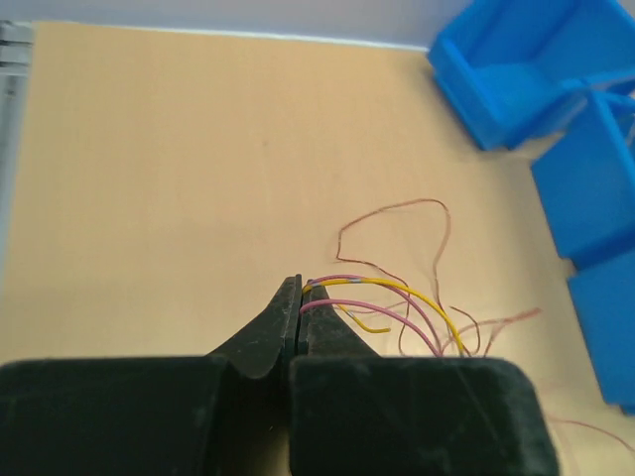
Prompt: Depth estimate for the spot at pixel (214, 322), please. Give it in mm. A rough figure will do. Digits only.
Response: 312

Prompt: Is the camera more than 50mm away from the spot at pixel (297, 312)?
Response: yes

Prompt: the depth at the spot at pixel (609, 26) in mm? A rough figure will do. Digits only.
Response: 491

Prompt: Estimate the true distance between the spot at pixel (389, 209) and the spot at pixel (112, 75). Give it in mm. A rough figure will do. Digits only.
Response: 311

Prompt: Please report the distance between the lens and the spot at pixel (112, 75). Give it in mm. A rough figure will do. Digits only.
Response: 387

Prompt: From this vantage point, how far off is the spot at pixel (528, 66) in mm? A rough figure will do. Digits only.
Response: 566

Prompt: What's the 3D distance the spot at pixel (609, 26) to the spot at pixel (214, 322) in mm? A rough figure will do. Digits only.
Response: 595

